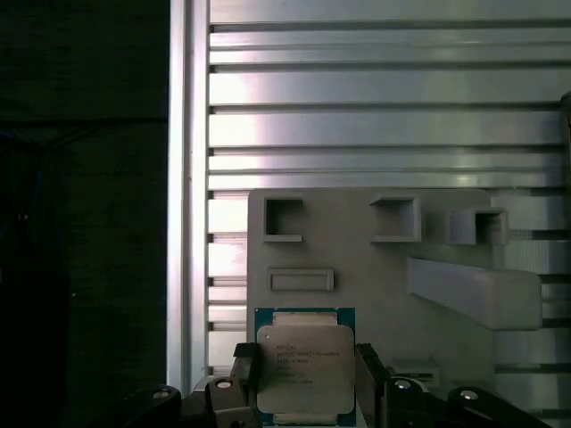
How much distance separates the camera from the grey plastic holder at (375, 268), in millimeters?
Around 313mm
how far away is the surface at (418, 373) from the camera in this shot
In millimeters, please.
Around 286mm
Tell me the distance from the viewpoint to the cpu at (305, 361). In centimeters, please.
Around 15.2cm
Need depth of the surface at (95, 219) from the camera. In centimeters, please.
Around 116.4cm
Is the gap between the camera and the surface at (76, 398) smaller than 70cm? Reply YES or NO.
NO
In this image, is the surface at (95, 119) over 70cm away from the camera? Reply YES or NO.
YES
